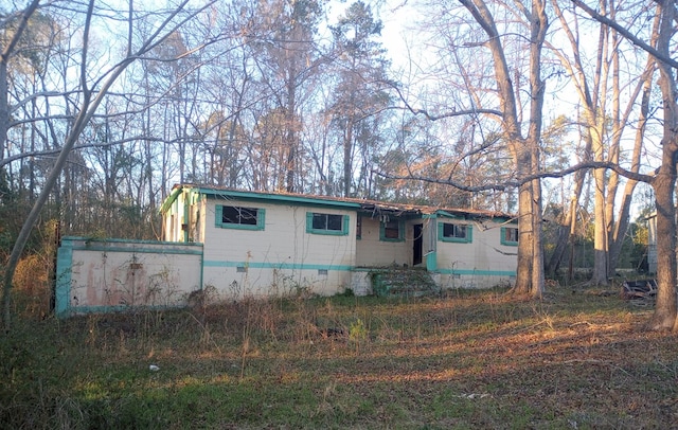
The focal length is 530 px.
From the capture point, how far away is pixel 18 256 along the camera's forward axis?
708cm

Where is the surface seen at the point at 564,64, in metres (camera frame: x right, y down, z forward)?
(7.26, -4.87, 16.95)

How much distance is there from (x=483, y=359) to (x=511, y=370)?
2.64 feet

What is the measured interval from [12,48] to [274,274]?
31.5 feet

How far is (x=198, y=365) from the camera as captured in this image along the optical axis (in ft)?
26.5

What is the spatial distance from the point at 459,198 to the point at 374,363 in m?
5.81

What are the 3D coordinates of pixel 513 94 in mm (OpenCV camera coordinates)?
(5020, -3464, 15141)

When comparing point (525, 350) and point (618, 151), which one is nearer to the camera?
point (525, 350)

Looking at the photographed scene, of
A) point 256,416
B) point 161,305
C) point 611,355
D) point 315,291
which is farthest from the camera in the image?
point 315,291

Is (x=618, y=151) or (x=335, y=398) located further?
(x=618, y=151)

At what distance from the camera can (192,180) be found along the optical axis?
1695 cm

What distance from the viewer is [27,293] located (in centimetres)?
1029

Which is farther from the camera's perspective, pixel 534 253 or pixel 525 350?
pixel 534 253

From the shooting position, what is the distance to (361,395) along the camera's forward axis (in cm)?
652

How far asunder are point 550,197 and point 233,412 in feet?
44.9

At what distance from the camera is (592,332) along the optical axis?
32.4 feet

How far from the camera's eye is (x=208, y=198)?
15.3 m

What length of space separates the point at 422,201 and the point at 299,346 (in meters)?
9.39

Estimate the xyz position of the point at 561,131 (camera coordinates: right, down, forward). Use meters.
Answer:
(5.37, -2.00, 12.66)

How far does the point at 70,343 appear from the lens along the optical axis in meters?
6.89

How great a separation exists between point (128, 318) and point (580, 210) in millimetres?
17556

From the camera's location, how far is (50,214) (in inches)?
649

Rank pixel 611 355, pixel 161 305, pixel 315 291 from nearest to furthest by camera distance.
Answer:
1. pixel 611 355
2. pixel 161 305
3. pixel 315 291
